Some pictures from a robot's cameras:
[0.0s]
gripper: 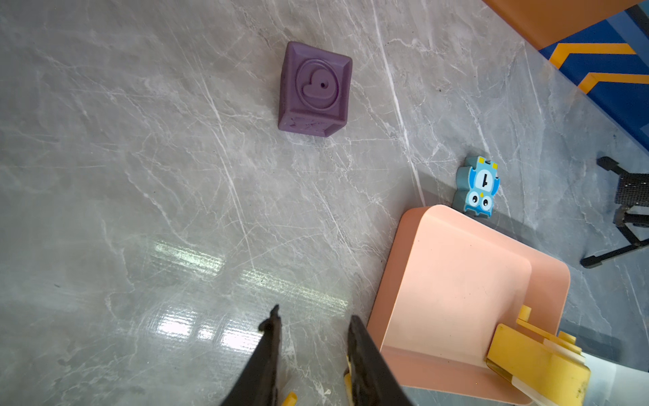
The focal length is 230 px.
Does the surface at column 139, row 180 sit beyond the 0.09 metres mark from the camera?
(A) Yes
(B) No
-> (A)
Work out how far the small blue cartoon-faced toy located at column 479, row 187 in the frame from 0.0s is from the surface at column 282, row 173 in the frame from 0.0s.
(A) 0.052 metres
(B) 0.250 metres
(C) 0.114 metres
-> (B)
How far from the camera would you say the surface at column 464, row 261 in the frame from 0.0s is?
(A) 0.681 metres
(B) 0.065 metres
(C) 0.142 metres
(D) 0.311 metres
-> (D)
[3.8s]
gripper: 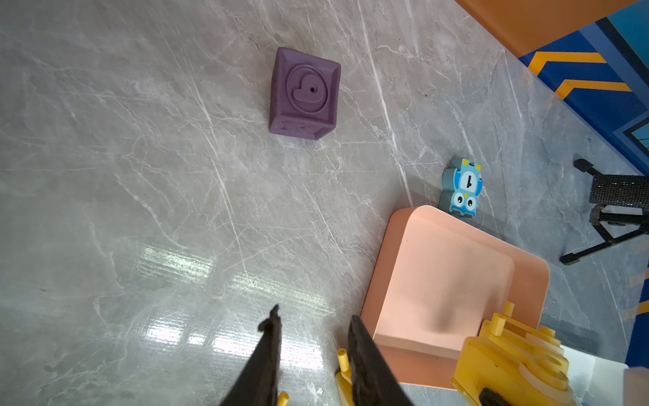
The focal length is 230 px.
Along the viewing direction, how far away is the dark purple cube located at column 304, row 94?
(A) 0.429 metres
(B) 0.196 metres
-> (B)
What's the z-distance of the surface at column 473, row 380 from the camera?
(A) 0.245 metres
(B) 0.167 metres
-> (A)
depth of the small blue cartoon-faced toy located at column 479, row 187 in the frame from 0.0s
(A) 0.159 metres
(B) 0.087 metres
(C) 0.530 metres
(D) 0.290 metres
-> (D)
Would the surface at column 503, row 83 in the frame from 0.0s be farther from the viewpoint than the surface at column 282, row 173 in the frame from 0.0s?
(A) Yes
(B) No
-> (A)
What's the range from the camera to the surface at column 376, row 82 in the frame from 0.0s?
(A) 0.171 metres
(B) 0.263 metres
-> (B)
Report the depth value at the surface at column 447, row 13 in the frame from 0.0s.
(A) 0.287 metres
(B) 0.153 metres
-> (A)
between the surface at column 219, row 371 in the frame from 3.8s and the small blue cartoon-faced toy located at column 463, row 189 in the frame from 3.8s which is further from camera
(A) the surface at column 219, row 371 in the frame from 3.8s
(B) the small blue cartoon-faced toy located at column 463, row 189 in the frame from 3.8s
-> (B)
